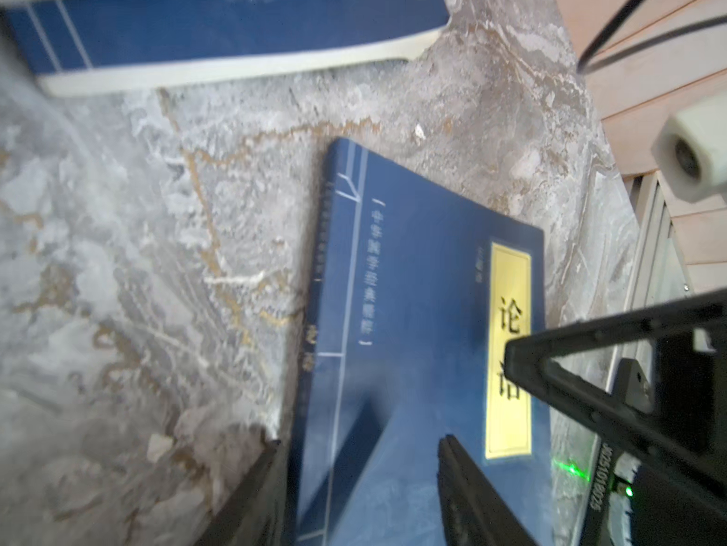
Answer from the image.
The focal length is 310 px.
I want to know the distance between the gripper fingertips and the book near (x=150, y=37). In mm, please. 116 millimetres.
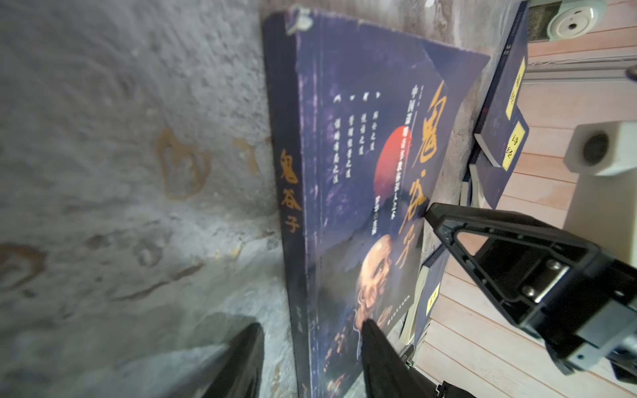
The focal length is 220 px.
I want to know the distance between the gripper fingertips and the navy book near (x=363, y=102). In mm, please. 87 millimetres.
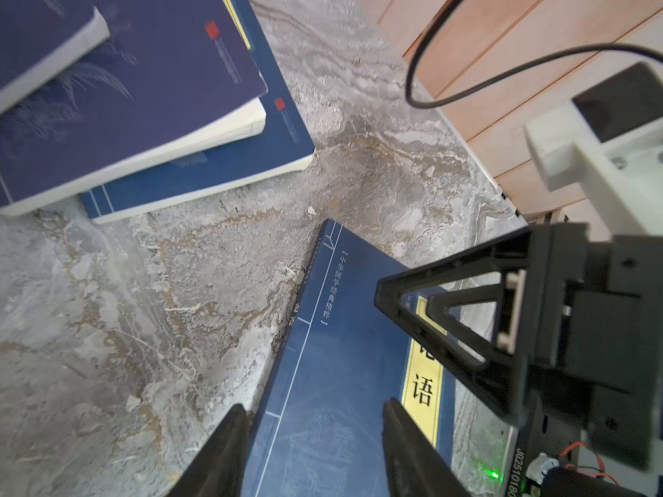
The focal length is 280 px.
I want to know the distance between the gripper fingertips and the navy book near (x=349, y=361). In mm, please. 82 millimetres.
